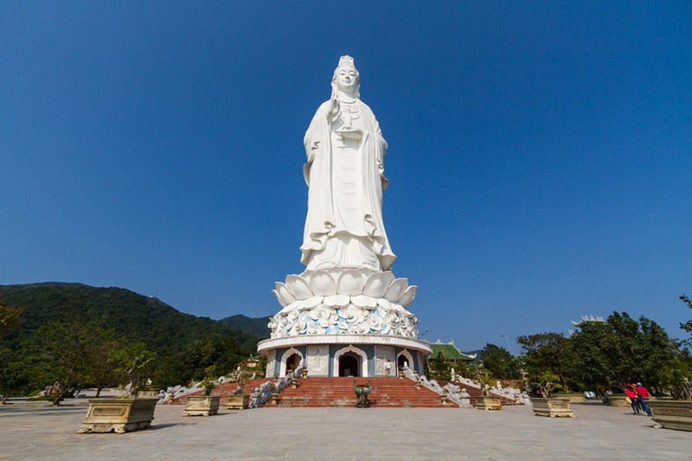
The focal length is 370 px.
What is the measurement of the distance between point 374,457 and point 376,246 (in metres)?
18.9

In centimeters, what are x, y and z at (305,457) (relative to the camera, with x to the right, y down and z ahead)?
(-48, 272, 443)

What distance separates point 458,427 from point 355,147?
21115 millimetres

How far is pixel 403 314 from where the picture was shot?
21.1 metres

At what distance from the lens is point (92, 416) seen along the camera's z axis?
6.62 metres

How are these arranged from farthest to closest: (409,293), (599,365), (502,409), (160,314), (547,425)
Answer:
(160,314)
(409,293)
(599,365)
(502,409)
(547,425)

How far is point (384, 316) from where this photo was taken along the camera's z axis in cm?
2008

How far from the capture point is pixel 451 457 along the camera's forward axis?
4.51 m

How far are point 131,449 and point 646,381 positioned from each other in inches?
830

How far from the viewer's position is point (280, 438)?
602 centimetres

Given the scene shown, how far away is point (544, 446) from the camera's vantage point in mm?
5418

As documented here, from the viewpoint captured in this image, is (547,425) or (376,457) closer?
(376,457)

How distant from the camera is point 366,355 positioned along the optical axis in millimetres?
18906

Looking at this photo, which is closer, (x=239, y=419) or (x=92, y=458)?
(x=92, y=458)

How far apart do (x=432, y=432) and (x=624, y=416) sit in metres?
9.11

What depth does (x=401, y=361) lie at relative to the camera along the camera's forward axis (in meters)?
20.9

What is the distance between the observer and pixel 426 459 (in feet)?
14.3

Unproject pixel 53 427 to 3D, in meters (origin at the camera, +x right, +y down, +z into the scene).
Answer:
(-5.89, 3.96, 7.45)

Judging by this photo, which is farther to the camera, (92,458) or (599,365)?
(599,365)

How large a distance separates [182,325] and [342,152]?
49.4 meters

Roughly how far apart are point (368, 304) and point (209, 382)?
9.46m

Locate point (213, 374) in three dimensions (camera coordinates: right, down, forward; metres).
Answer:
(-10.97, 11.86, 30.62)

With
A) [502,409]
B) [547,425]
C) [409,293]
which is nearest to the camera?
[547,425]
